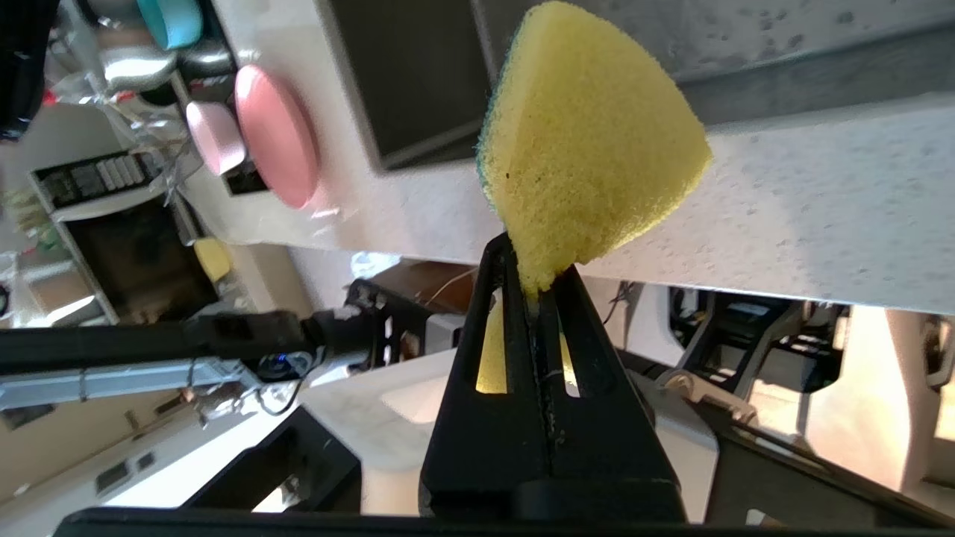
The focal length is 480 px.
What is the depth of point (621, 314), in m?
1.212
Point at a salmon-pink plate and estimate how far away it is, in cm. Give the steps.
Location: (273, 124)
Opposite edges: (243, 67), (311, 202)
Span in the image = √((311 − 243)² + (202 − 67)²) = 151 px
True span ≈ 20.1 cm
Distance from the camera = focal length × true span / span in the image = 480 × 20.1 / 151 = 63.9 cm
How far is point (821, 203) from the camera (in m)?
0.247
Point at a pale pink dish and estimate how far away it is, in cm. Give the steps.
Location: (210, 120)
Opposite edges: (203, 102), (229, 168)
Span in the image = √((229 − 203)² + (168 − 102)²) = 71 px
True span ≈ 11.3 cm
Distance from the camera = focal length × true span / span in the image = 480 × 11.3 / 71 = 76.4 cm
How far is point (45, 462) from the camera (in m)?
2.959
